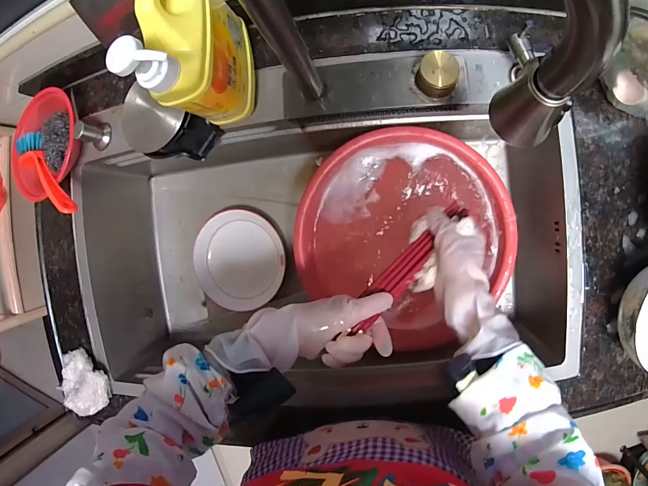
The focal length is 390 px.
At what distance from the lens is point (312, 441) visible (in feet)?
1.359

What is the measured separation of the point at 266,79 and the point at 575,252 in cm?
46.0

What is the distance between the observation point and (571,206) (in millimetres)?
415

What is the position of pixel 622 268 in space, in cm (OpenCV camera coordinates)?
(39.2, 3.4, 39.8)

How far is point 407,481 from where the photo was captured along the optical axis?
25.9 cm

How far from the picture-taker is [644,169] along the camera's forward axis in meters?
0.387

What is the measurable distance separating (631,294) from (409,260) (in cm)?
28.5

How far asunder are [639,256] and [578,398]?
22.1 centimetres

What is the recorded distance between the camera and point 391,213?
1.869ft

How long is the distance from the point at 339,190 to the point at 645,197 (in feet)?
1.489

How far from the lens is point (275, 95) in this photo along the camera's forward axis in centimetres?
46.5

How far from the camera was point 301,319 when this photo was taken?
1.379 ft

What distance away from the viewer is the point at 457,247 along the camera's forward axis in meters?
0.421

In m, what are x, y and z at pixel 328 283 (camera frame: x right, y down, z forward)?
(0.007, 0.062, 0.595)

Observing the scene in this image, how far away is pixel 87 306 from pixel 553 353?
2.389ft

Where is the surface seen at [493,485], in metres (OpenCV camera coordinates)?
(0.159, 0.246, 0.303)

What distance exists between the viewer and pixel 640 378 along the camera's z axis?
0.408 m

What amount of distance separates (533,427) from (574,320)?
0.202 metres
